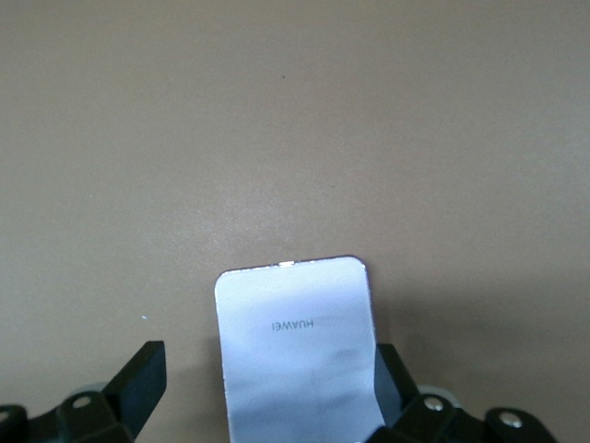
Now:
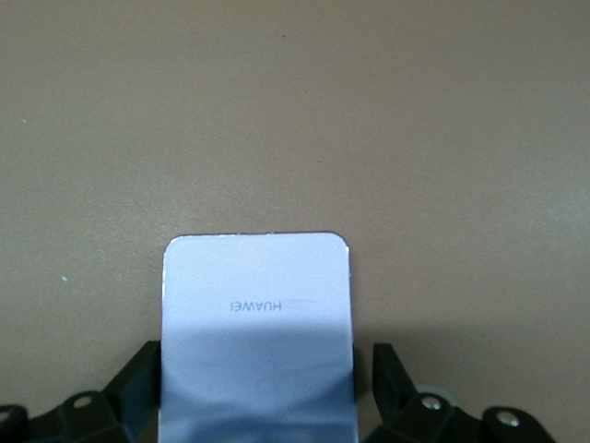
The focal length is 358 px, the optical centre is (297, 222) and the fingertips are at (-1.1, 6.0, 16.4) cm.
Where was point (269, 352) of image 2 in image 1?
[307, 362]
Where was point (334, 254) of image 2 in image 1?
[353, 275]
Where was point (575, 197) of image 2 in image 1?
[583, 178]
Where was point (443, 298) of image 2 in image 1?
[461, 292]
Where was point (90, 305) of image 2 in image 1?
[167, 335]
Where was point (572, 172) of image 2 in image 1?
[578, 152]
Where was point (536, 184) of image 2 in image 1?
[542, 170]
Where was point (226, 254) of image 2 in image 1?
[263, 284]
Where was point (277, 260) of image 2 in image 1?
[306, 285]
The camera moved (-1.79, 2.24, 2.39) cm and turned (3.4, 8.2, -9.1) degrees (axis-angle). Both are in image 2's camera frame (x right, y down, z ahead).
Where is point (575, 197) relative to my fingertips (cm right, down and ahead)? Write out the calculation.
Match in image 1: (583, 178)
Lens distortion: small
Without the rotation = (583, 178) rotated by (-3.4, -8.2, 9.1) degrees = (508, 240)
Shift in x = 508 − 575 = -67 px
Pixels from centre = 508 − 297 = 211 px
Depth = (focal length × move right − pixels from centre × move ahead) / shift = (358 × (-1.79) − 211 × 2.39) / (-67) = (-640.82 − 504.29) / (-67) = -1145.11 / (-67) = 17.1 cm
Right of the camera ≈ 13.5 cm
Down from the camera ≈ -1.2 cm
From the fingertips = (right, down, depth) − fingertips = (13.5, -1.2, 17.1) − (-1.1, 6.0, 16.4) = (14.6, -7.2, 0.7) cm
Between the fingers? no
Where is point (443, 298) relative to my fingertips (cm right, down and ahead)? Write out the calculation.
Match in image 1: (461, 292)
Lens distortion: small
Without the rotation = (461, 292) rotated by (-3.4, -8.2, 9.1) degrees = (391, 331)
Shift in x = 391 − 443 = -52 px
Pixels from centre = 391 − 297 = 94 px
Depth = (focal length × move right − pixels from centre × move ahead) / shift = (358 × (-1.79) − 94 × 2.39) / (-52) = (-640.82 − 224.66) / (-52) = -865.48 / (-52) = 16.6 cm
Right of the camera = (x − centre x) × depth / focal length = (443 − 297) × 16.6 / 358 = 6.8 cm
Down from the camera = (y − centre y) × depth / focal length = (298 − 222) × 16.6 / 358 = 3.5 cm
From the fingertips = (right, down, depth) − fingertips = (6.8, 3.5, 16.6) − (-1.1, 6.0, 16.4) = (7.9, -2.5, 0.2) cm
Between the fingers? no
